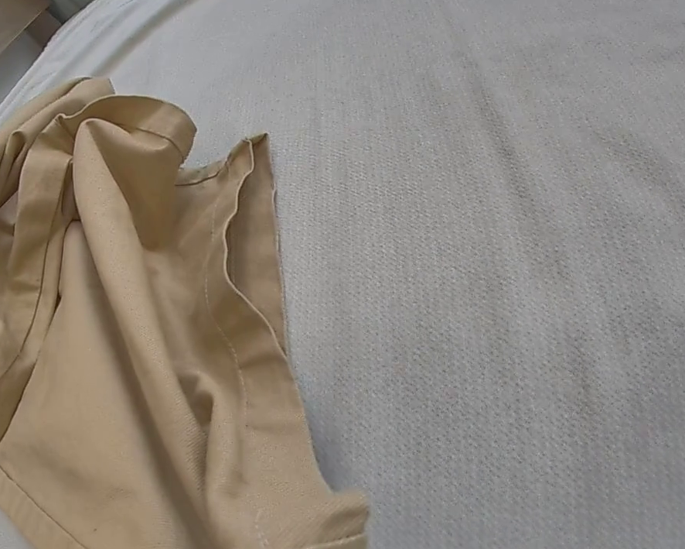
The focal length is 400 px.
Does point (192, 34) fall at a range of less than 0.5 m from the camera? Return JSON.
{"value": true}

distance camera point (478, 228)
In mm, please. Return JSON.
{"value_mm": 142}

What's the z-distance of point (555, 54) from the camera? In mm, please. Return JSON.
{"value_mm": 176}

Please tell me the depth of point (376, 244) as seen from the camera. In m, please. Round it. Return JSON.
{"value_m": 0.15}

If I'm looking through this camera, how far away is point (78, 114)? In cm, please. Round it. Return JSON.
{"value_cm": 16}

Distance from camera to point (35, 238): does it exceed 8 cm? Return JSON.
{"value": true}

